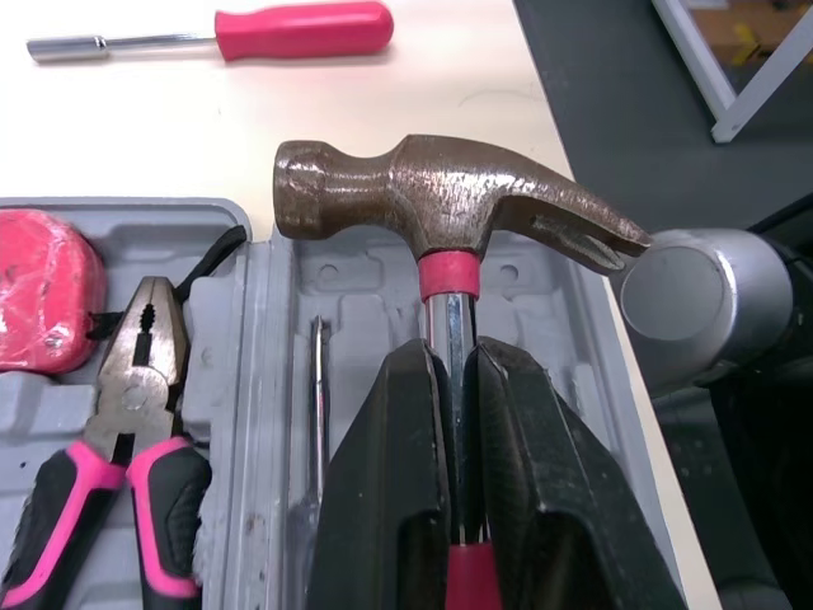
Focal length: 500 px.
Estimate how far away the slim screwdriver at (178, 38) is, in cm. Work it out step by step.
Actual span ~ 17.3 cm
Edge pixels: (28, 48), (392, 26)
Apparent span = sqrt((392 - 28)**2 + (48 - 26)**2) = 365 px
Distance from the camera = focal length * actual span / apparent span = 500 * 17.3 / 365 = 23.7 cm
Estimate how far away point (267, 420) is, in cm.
15.1
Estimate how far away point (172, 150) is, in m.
0.22
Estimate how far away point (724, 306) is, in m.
0.26
